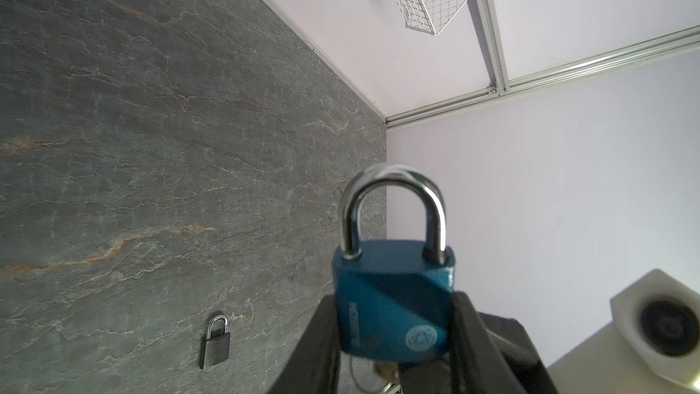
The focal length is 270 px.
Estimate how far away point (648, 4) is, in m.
0.575
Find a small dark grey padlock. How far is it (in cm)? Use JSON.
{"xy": [216, 344], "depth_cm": 34.1}
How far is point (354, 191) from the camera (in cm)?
7.8
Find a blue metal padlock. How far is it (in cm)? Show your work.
Position in the image: (393, 277)
Edge pixels: (388, 360), (399, 165)
Apparent size = sqrt((399 - 388)^2 + (360 - 165)^2) = 195 px
True size: about 5.8 cm
Distance from the camera = focal length * true size / apparent size = 270 * 5.8 / 195 = 8.0 cm
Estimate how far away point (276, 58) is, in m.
0.528
